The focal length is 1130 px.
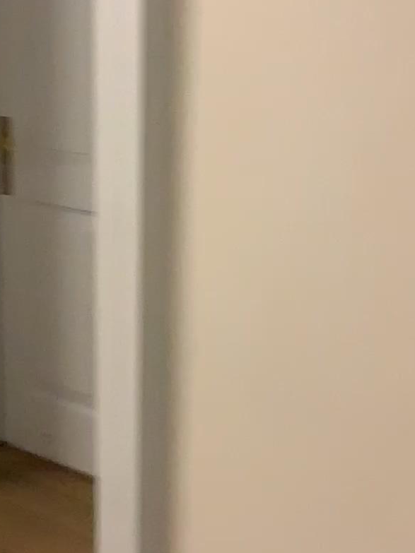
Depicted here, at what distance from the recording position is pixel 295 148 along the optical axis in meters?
1.94

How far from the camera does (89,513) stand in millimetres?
3016

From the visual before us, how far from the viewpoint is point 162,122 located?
80.8 inches

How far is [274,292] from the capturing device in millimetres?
2016

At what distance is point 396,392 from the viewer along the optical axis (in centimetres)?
191

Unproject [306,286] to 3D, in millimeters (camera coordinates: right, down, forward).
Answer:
(170, 17, 1973)

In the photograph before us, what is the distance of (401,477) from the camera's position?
194cm

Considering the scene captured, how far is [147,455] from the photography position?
2252 millimetres

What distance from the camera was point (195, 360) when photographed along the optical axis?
7.03 ft

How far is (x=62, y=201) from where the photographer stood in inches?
118
